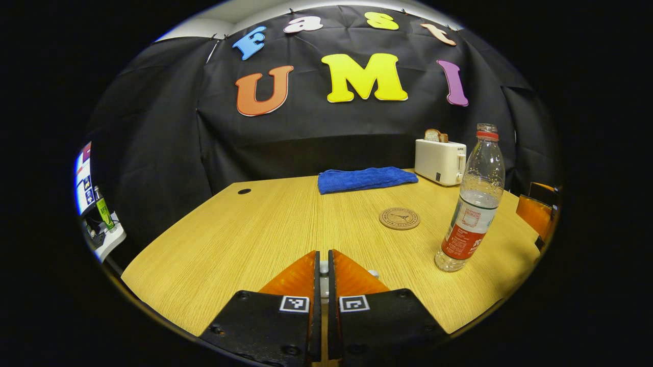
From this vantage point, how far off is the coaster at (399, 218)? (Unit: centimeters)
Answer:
31.4
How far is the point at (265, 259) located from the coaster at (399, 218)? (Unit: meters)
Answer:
0.275
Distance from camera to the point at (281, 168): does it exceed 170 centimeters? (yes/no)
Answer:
no
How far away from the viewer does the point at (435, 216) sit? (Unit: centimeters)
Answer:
29.5
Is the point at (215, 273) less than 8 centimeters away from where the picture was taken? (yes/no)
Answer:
no
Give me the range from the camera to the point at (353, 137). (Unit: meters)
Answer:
0.632
